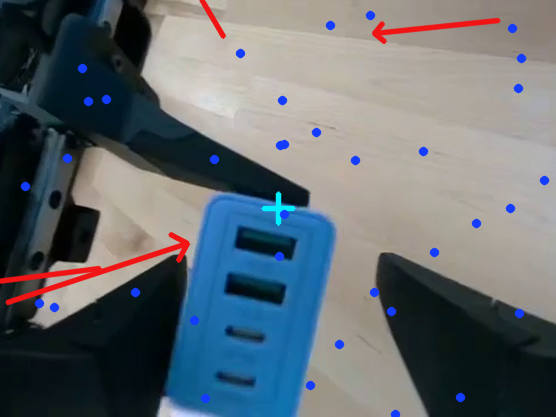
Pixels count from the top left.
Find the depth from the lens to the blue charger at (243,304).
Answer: Approximately 3.1 in.
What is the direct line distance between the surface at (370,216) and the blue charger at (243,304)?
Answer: Approximately 7.7 in.
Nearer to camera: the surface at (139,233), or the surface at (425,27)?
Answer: The surface at (425,27).
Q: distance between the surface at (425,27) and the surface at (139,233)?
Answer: Approximately 12.4 in.
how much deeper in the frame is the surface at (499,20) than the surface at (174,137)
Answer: Approximately 5.2 in.
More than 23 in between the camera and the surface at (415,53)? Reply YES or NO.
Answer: NO.
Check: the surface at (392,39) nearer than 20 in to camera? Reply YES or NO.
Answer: YES.
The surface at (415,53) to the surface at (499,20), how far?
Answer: Approximately 2.0 in.
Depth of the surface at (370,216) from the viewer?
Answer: Approximately 10.3 in.
